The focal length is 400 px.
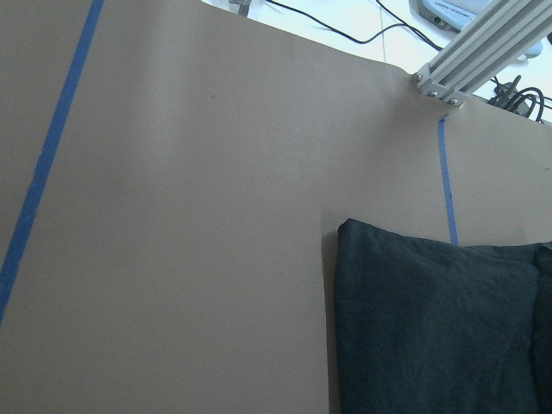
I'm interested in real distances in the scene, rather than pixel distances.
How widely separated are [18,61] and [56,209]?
0.14 meters

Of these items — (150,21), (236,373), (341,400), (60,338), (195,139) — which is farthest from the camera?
(150,21)

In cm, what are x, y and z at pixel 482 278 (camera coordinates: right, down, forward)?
(22.0, 7.3, 42.8)

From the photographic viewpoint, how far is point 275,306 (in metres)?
0.34

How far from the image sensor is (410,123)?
477 millimetres

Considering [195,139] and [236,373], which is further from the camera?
[195,139]

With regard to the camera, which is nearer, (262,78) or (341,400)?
(341,400)

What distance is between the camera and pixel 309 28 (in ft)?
2.08

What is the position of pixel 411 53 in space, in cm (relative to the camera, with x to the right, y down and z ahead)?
(23.8, -27.4, 70.5)

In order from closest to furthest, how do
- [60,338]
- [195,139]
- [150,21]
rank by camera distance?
[60,338] < [195,139] < [150,21]

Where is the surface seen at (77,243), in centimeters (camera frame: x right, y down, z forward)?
(-14.7, 2.5, 29.7)

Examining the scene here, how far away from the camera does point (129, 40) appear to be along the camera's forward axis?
0.38 meters

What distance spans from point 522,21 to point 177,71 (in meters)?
0.34

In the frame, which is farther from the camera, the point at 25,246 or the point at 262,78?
the point at 262,78

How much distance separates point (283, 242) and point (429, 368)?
0.577 feet

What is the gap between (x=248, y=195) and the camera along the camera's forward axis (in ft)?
1.20

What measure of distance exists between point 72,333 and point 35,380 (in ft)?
0.11

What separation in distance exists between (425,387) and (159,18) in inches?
16.97

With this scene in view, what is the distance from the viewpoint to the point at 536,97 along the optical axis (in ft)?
2.15

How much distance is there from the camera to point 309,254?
1.200 ft

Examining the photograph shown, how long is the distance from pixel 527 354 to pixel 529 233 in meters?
0.15

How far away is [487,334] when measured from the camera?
0.40m

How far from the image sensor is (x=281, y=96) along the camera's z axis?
421 mm
